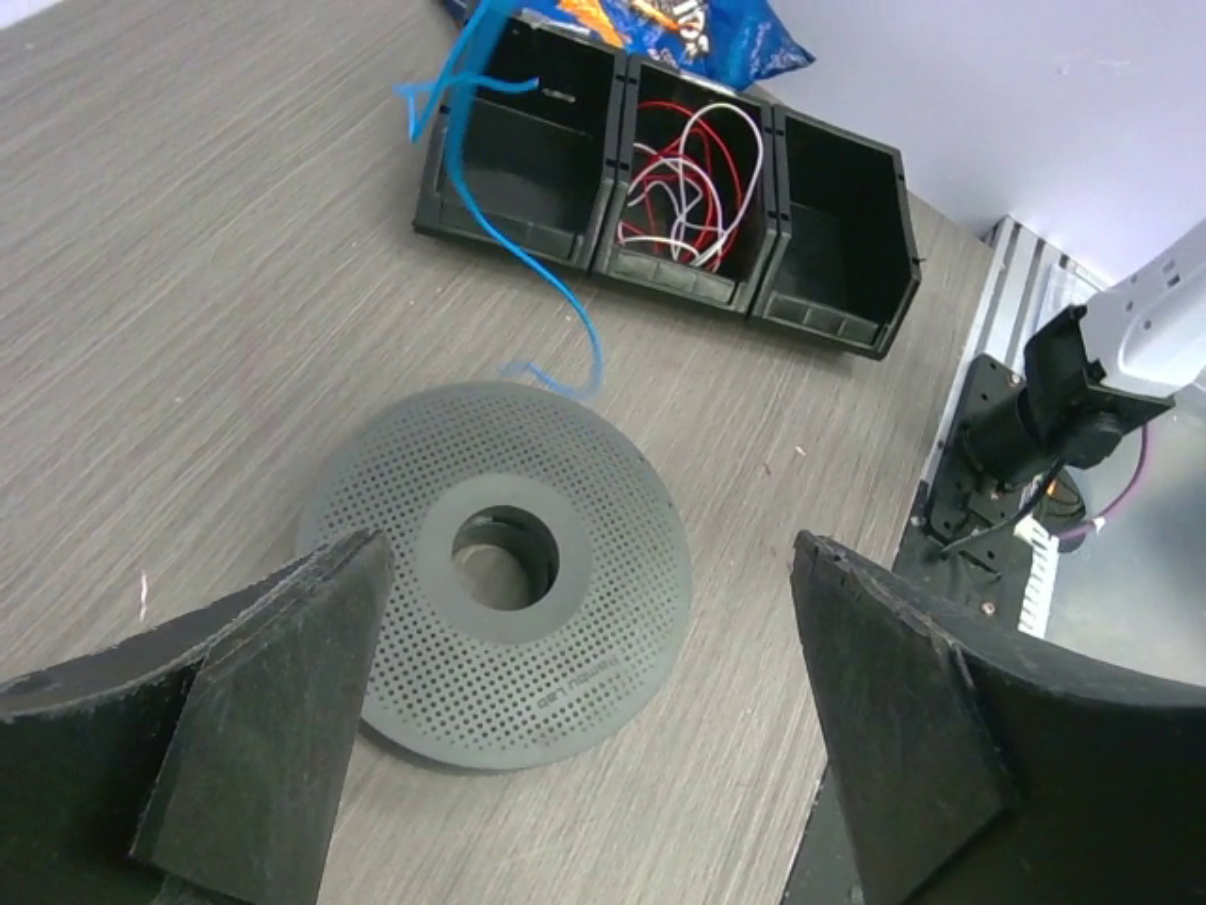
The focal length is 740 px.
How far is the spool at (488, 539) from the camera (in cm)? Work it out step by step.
True span ≈ 19.7 cm
Edges: (428, 390), (576, 753)
Span in pixels = √((576 − 428)² + (753 − 390)²) = 392 px
Distance = focal length × true span ÷ span in pixels = 740 × 19.7 ÷ 392 = 37.2 cm
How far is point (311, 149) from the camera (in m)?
0.519
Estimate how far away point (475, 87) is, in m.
0.579
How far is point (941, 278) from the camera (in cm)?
68.6
